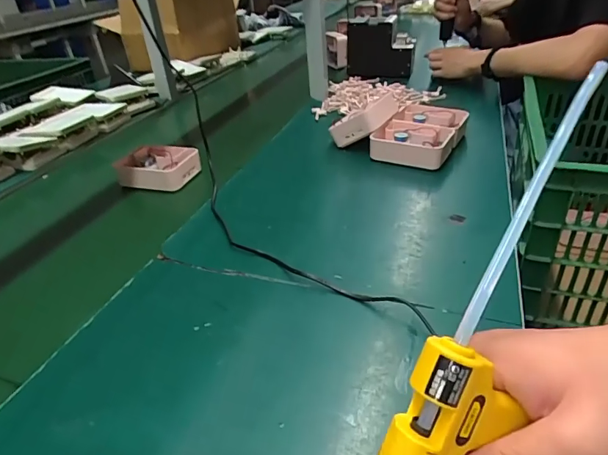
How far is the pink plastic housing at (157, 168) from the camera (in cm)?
76.9
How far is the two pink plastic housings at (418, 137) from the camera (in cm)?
78.6
